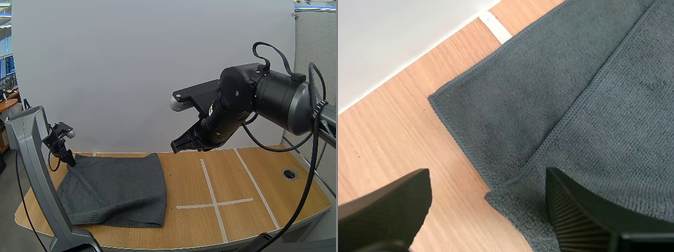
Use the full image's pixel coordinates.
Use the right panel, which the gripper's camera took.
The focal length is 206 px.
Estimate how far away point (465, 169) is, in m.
0.153
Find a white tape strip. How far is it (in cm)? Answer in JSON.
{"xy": [496, 27], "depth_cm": 16.7}
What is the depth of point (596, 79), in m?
0.158
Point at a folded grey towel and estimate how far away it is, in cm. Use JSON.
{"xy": [590, 94], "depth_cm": 15.6}
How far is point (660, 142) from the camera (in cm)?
15.1
